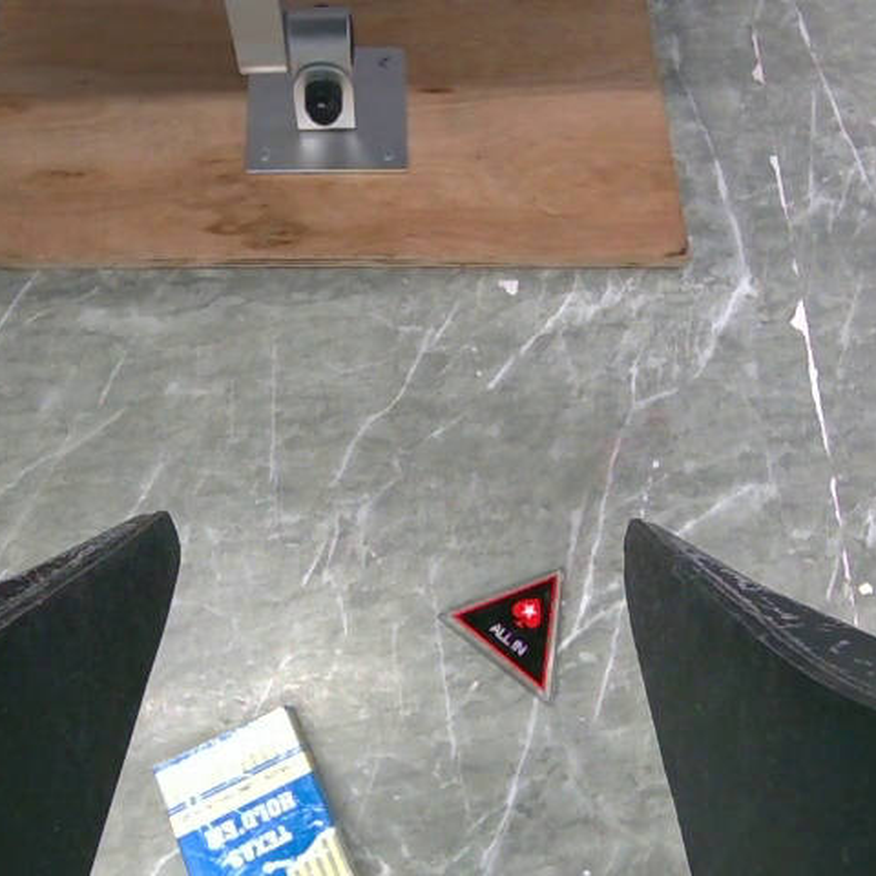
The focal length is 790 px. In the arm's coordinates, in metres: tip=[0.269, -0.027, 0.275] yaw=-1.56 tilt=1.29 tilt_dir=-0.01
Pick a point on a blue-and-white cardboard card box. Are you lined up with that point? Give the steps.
Blue-and-white cardboard card box: pixel (250, 816)
Spot straight below the gripper: (382, 686)
Offset right in the picture ≈ -0.057 m
Offset up in the picture ≈ -0.058 m
Picture right, in the arm's axes = (cos(yaw), sin(yaw)) = (cos(-1.56), sin(-1.56)) = (0.011, -1.000)
Picture up, in the arm's axes = (-sin(yaw), cos(yaw)) = (1.000, 0.011)
Move = offset right × picture right + offset up × picture up = -0.057 × (0.011, -1.000) + (-0.058) × (1.000, 0.011) = (-0.059, 0.056) m
Goal = tip + move = (0.269, -0.027) + (-0.059, 0.056) = (0.210, 0.029) m
Length of the move = √((-0.059)² + 0.056²) = 0.081 m
Lined up (within 0.02 m)? 0.081 ≥ 0.02, so no
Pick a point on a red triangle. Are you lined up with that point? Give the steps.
Red triangle: pixel (508, 621)
Spot straight below the gripper: (382, 686)
Offset right in the picture ≈ 0.062 m
Offset up in the picture ≈ 0.032 m
Picture right, in the arm's axes = (cos(yaw), sin(yaw)) = (cos(-1.56), sin(-1.56)) = (0.011, -1.000)
Picture up, in the arm's axes = (-sin(yaw), cos(yaw)) = (1.000, 0.011)
Move = offset right × picture right + offset up × picture up = 0.062 × (0.011, -1.000) + 0.032 × (1.000, 0.011) = (0.033, -0.062) m
Goal = tip + move = (0.269, -0.027) + (0.033, -0.062) = (0.302, -0.089) m
Length of the move = √(0.033² + (-0.062)²) = 0.070 m
Lined up (within 0.02 m)? 0.070 ≥ 0.02, so no
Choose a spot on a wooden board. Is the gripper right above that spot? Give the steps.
Wooden board: pixel (104, 181)
Spot straight below the gripper: (382, 686)
Offset right in the picture ≈ -0.177 m
Offset up in the picture ≈ 0.287 m
Picture right, in the arm's axes = (cos(yaw), sin(yaw)) = (cos(-1.56), sin(-1.56)) = (0.011, -1.000)
Picture up, in the arm's axes = (-sin(yaw), cos(yaw)) = (1.000, 0.011)
Move = offset right × picture right + offset up × picture up = -0.177 × (0.011, -1.000) + 0.287 × (1.000, 0.011) = (0.285, 0.180) m
Goal = tip + move = (0.269, -0.027) + (0.285, 0.180) = (0.554, 0.153) m
Length of the move = √(0.285² + 0.180²) = 0.337 m
Lined up (within 0.02 m)? 0.337 ≥ 0.02, so no
